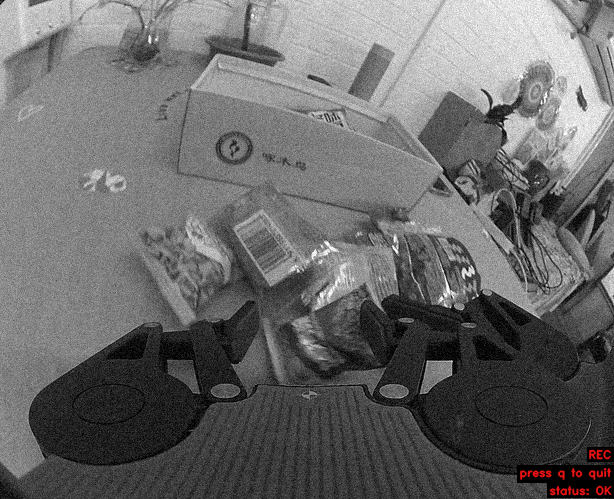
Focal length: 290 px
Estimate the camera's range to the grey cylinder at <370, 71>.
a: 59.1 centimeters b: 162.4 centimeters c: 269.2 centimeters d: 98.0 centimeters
a: 59.1 centimeters
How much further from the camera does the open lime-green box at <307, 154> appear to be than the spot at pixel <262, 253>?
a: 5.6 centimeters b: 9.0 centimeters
b: 9.0 centimeters
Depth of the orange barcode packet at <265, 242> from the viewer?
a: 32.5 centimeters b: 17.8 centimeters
b: 17.8 centimeters
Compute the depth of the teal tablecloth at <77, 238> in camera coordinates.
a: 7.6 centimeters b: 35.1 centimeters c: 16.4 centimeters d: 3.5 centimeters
c: 16.4 centimeters
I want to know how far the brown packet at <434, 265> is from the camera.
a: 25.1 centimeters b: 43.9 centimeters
a: 25.1 centimeters
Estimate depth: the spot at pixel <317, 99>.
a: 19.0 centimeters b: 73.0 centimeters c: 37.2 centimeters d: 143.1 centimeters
c: 37.2 centimeters
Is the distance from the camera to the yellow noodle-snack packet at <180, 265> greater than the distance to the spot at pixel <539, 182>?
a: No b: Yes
a: No
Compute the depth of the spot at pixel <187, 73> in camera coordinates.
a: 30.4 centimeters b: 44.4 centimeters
b: 44.4 centimeters
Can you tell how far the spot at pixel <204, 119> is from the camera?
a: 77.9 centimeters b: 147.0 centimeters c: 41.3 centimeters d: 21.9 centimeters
d: 21.9 centimeters
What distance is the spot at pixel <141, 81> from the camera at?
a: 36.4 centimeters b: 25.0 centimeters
a: 36.4 centimeters
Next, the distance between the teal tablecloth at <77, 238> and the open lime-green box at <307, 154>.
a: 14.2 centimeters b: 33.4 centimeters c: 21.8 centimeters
c: 21.8 centimeters
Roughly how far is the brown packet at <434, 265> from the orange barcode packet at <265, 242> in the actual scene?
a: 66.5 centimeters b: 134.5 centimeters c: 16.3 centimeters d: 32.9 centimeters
c: 16.3 centimeters
